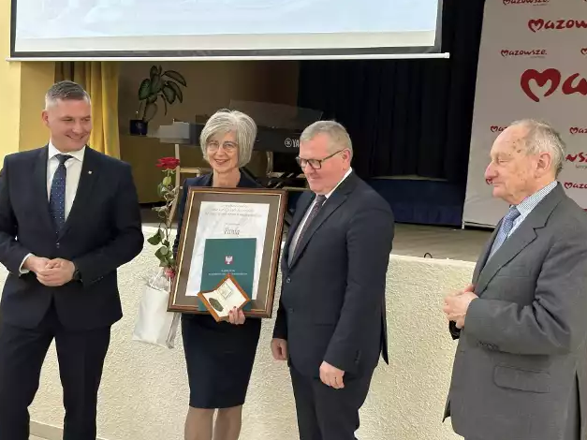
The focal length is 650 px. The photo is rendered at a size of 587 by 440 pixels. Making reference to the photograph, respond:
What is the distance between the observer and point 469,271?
2.60 m

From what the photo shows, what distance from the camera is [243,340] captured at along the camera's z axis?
7.77ft

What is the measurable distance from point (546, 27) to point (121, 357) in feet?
15.4

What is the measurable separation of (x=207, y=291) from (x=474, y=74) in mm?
5604

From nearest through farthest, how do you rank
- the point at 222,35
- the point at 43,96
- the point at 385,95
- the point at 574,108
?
the point at 222,35 < the point at 43,96 < the point at 574,108 < the point at 385,95

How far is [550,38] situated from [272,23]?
3.75 meters

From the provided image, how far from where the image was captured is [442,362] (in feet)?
8.74

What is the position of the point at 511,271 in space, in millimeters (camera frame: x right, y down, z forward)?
(548, 131, 1628)

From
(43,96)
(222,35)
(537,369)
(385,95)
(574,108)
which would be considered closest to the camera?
(537,369)

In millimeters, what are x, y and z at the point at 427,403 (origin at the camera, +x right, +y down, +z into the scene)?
(557, 766, 2698)

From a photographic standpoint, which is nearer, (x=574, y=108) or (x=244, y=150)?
(x=244, y=150)

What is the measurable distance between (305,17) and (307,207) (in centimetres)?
111

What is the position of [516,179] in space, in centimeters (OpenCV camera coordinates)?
(56, -10, 163)

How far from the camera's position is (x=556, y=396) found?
5.27 feet

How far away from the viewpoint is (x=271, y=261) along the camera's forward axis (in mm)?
2256

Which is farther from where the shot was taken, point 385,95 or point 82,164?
point 385,95

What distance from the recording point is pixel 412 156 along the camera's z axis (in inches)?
292

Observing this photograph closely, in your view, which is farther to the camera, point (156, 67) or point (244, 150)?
point (156, 67)

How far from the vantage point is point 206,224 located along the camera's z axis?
2331 mm

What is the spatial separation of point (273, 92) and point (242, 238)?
613 centimetres

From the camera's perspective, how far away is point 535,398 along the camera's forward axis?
5.27ft

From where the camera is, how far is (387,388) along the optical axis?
2.78 metres

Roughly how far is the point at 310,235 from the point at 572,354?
84 centimetres
